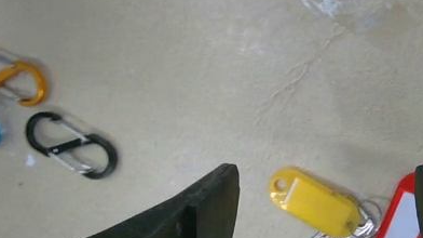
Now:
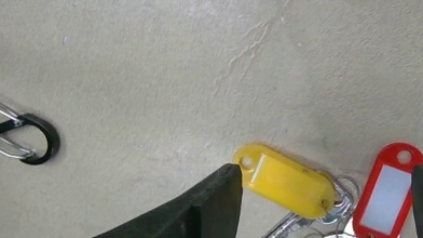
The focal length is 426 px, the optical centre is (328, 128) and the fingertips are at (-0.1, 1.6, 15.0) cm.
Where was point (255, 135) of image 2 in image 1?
[290, 161]
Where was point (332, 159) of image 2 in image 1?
[358, 185]
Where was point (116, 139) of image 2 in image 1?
[167, 159]
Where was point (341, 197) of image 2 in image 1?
[364, 220]
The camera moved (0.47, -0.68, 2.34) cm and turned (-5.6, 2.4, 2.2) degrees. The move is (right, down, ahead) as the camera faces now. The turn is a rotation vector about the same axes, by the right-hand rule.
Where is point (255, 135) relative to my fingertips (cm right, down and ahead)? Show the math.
In image 1: (290, 161)
Lens distortion: small
Corrected for the turn = (290, 161) rotated by (5.6, -2.4, -2.2) degrees = (273, 121)
Disparity in x = 273 - 255 = 18 px
Pixels from centre = 273 - 328 = -55 px
Depth = (focal length × move right - pixels from centre × move ahead) / disparity = (426 × 0.47 - (-55) × 2.34) / 18 = (200.22 - (-128.7)) / 18 = 328.92 / 18 = 18.3 cm
Right of the camera = (x - centre x) × depth / focal length = (255 - 328) × 18.3 / 426 = -3.1 cm
Down from the camera = (y - centre y) × depth / focal length = (135 - 128) × 18.3 / 426 = 0.3 cm
From the fingertips = (right, down, depth) - fingertips = (-3.1, 0.3, 18.3) - (-0.1, 1.6, 15.0) = (-3.0, -1.3, 3.3) cm
Would closing now pinch that exact spot? no
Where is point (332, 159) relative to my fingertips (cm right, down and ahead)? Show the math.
In image 1: (358, 185)
Lens distortion: small
Corrected for the turn = (358, 185) rotated by (5.6, -2.4, -2.2) degrees = (341, 142)
Disparity in y = 142 - 159 = -17 px
Pixels from centre = 142 - 128 = 14 px
Depth = (focal length × move down - pixels from centre × move ahead) / disparity = (426 × (-0.68) - 14 × 2.34) / (-17) = (-289.68 - 32.76) / (-17) = -322.44 / (-17) = 19.0 cm
Right of the camera = (x - centre x) × depth / focal length = (332 - 328) × 19.0 / 426 = 0.2 cm
Down from the camera = (y - centre y) × depth / focal length = (159 - 128) × 19.0 / 426 = 1.4 cm
From the fingertips = (right, down, depth) - fingertips = (0.2, 1.4, 19.0) - (-0.1, 1.6, 15.0) = (0.3, -0.2, 4.0) cm
Would closing now pinch that exact spot? no
